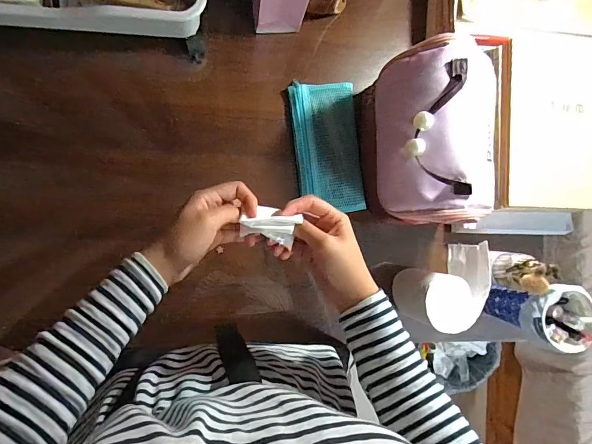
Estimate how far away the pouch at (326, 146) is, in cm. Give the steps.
Endpoints: (326, 83), (341, 211)
True size ≈ 21.1 cm
Apparent size = √((341 − 326)² + (211 − 83)²) = 129 px
Focal length ≈ 390 px
Distance = focal length × true size ÷ apparent size = 390 × 21.1 ÷ 129 = 63.8 cm
